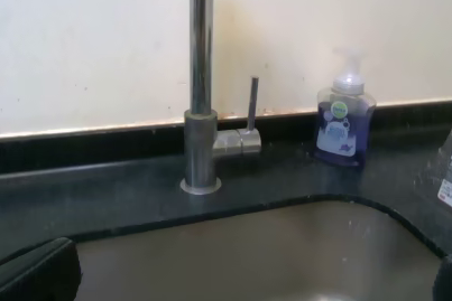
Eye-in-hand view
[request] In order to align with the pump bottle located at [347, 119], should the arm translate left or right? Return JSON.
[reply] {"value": "right"}
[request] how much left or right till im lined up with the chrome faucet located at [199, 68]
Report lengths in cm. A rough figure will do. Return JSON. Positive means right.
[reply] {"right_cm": -8}
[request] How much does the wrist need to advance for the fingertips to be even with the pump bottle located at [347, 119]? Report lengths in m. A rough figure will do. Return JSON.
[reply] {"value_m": 0.33}
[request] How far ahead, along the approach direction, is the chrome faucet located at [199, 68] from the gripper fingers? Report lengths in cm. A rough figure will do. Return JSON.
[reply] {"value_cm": 27}
